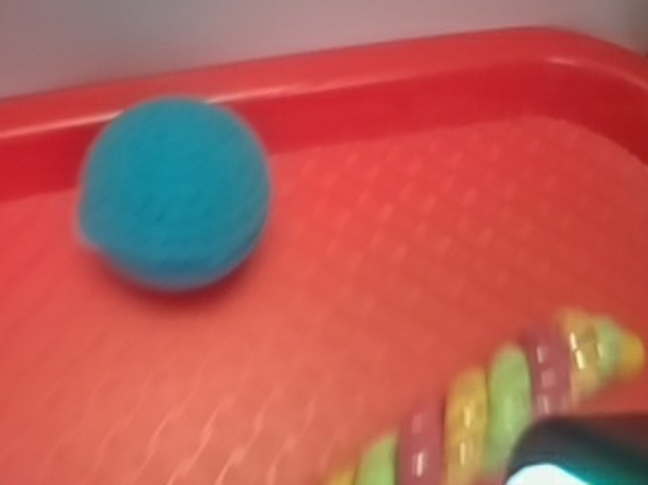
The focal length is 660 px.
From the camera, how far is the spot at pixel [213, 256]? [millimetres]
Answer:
around 130 mm
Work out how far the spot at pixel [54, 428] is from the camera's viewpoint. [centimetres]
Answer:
around 13.2 cm
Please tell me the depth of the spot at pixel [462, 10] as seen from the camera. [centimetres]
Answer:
around 16.8 cm
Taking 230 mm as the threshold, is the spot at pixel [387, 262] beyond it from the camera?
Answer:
no
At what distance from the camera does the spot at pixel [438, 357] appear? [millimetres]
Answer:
around 151 mm
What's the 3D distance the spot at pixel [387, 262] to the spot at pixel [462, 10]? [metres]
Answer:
around 0.066 m
